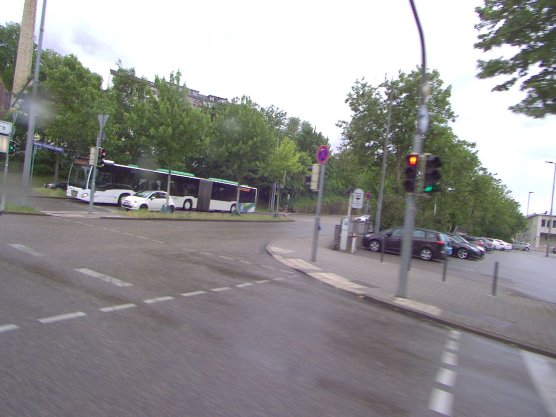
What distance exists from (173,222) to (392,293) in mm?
13738

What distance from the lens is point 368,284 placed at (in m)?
8.83

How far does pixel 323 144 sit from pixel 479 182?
99.7ft

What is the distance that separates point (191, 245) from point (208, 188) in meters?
19.7

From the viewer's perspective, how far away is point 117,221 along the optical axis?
16027mm

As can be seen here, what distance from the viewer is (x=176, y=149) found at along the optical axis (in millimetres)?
20566

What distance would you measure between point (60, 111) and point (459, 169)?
105 ft

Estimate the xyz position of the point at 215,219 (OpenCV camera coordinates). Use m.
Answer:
(-4.18, 0.69, 23.06)

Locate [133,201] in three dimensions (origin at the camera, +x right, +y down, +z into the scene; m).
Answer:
(-9.13, -0.41, 21.81)

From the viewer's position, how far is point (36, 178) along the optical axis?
120ft

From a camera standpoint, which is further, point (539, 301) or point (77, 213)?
point (77, 213)

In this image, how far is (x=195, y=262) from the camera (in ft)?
29.5

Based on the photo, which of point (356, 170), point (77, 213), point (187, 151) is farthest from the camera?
point (356, 170)

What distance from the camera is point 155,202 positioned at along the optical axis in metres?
22.8

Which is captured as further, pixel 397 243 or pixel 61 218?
pixel 397 243

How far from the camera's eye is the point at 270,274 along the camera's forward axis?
8704 mm

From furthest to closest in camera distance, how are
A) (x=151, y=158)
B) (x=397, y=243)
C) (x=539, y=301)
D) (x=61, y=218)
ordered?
(x=151, y=158) → (x=397, y=243) → (x=61, y=218) → (x=539, y=301)

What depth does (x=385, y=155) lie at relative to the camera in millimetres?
22295

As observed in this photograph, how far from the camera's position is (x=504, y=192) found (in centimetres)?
5421

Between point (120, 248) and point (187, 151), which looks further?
point (187, 151)

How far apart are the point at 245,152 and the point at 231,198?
34.2 feet

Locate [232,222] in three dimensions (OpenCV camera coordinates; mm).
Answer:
(-3126, 948, 23705)

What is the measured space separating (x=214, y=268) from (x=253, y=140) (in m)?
19.4
